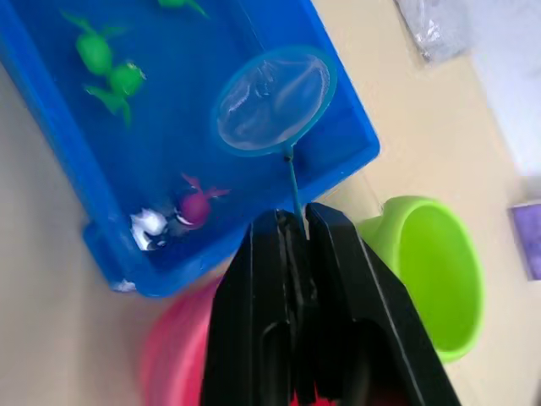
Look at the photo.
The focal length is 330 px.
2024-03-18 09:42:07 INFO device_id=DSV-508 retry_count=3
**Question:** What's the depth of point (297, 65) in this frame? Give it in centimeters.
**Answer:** 19.0 centimetres

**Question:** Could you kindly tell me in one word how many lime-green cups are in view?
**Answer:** One

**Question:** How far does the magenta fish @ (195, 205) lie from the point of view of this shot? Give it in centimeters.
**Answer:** 22.1 centimetres

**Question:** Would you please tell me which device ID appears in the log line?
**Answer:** DSV-508

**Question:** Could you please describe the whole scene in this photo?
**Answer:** A black gripper holds a small blue hoop with a clear film or mesh over a blue tray containing small green, magenta and white toys. A lime-green cup and a pink container sit nearby on a pale surface. A purple object is partly visible at the right edge.

